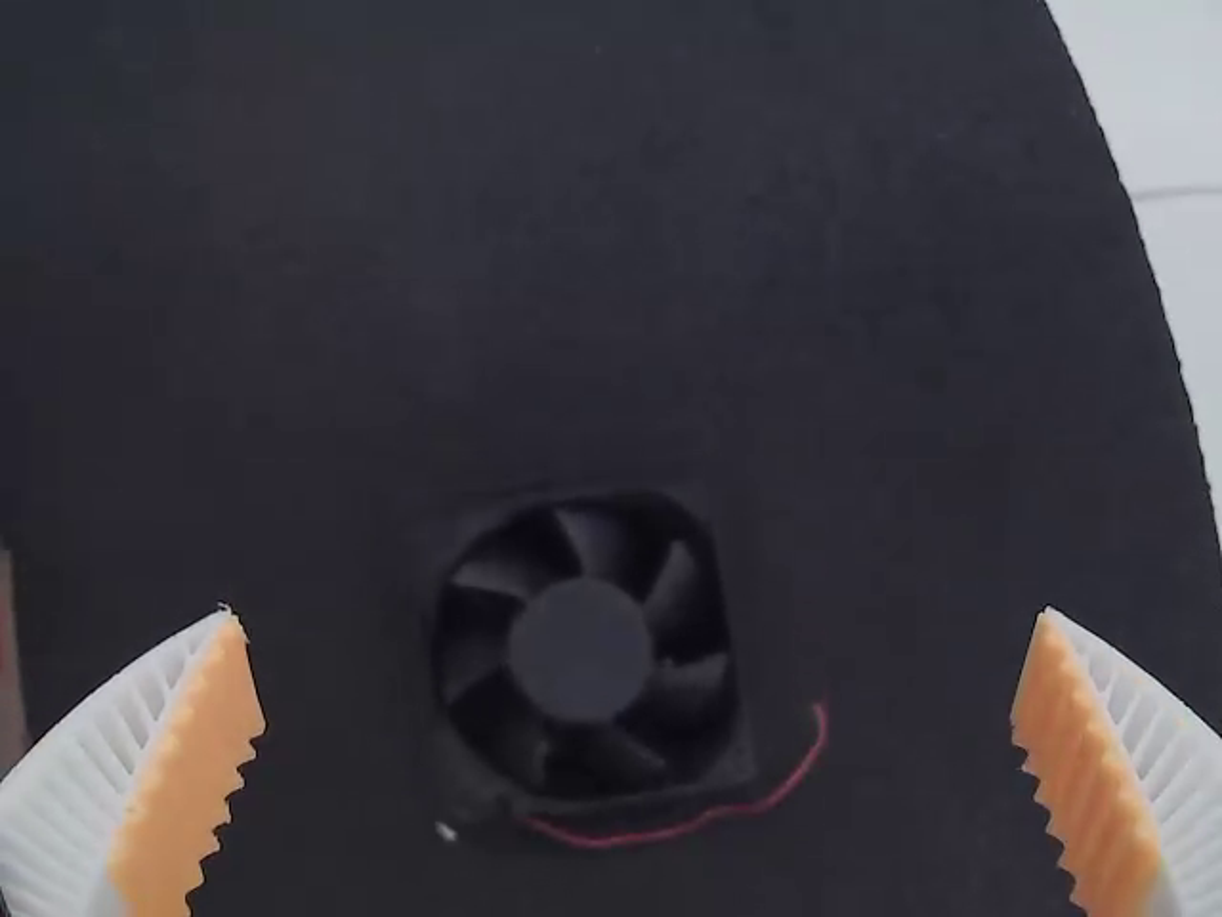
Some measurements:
Work out how far the dark fan is from the camera's viewpoint. (in inches)
12.0

will need to grip the dark fan, how wide is it
(in inches)
3.5

